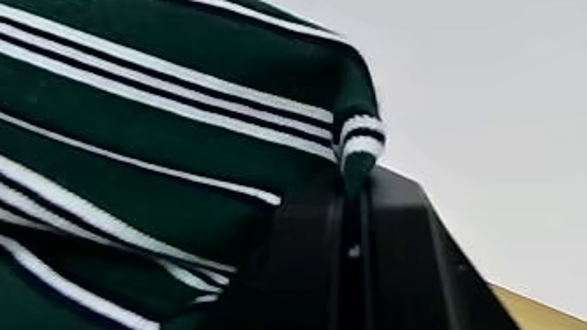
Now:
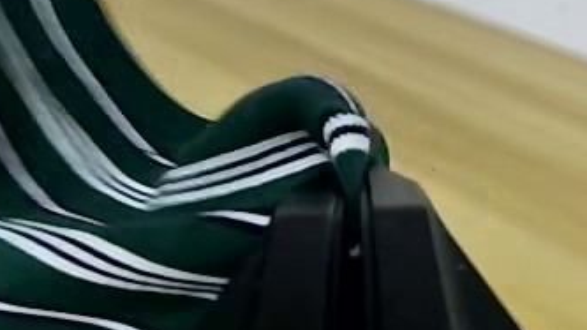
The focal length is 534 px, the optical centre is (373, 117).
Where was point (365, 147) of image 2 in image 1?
on the gripper
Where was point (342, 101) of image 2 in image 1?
on the gripper
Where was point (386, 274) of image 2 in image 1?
on the gripper
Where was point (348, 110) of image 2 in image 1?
on the gripper
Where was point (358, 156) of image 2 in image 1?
on the gripper
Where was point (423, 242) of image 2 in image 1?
on the gripper
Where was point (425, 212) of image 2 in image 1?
on the gripper
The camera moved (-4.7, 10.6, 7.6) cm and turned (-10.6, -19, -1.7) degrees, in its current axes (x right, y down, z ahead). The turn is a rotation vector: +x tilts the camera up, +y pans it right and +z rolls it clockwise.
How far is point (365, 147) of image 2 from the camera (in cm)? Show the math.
In image 1: it moves with the camera, so can't triangulate
Depth by eye: about 9.5 cm
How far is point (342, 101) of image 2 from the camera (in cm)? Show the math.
In image 1: it moves with the camera, so can't triangulate
Depth by eye: about 11.1 cm
